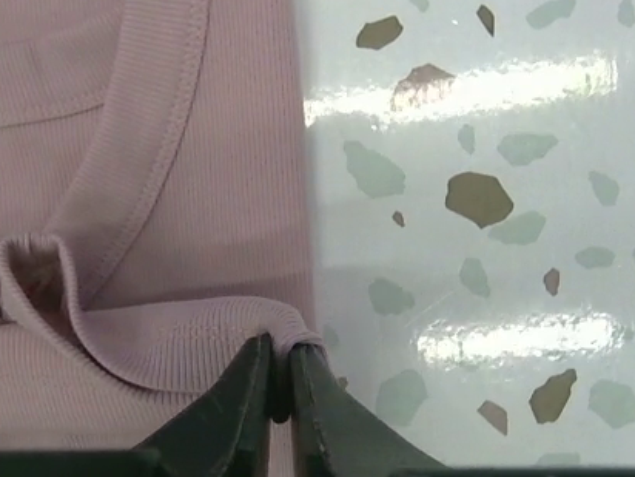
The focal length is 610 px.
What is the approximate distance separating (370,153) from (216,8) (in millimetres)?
62

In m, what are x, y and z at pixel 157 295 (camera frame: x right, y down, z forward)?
(-0.051, 0.018, 0.190)

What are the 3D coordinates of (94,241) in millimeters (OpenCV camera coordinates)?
(-69, 1, 185)

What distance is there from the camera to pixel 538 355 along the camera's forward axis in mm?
199

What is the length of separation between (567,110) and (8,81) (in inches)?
6.67

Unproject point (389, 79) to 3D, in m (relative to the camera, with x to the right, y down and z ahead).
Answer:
(0.021, -0.048, 0.188)

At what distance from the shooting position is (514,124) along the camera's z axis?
0.621 feet

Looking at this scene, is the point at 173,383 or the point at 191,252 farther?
the point at 191,252

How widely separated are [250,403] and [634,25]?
0.16 m

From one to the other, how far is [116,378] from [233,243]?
53 mm

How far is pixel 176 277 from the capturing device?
0.19m

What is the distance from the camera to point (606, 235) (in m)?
0.19

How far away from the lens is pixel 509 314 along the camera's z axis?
197 millimetres

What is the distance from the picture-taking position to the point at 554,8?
18.5 cm

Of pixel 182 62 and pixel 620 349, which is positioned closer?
pixel 182 62

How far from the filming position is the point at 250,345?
143 mm

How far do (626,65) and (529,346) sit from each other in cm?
9.0

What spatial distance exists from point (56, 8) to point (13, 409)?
12.0 centimetres

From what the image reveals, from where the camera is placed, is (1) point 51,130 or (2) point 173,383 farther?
(1) point 51,130

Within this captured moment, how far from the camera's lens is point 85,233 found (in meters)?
0.18

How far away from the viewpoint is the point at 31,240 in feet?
0.60
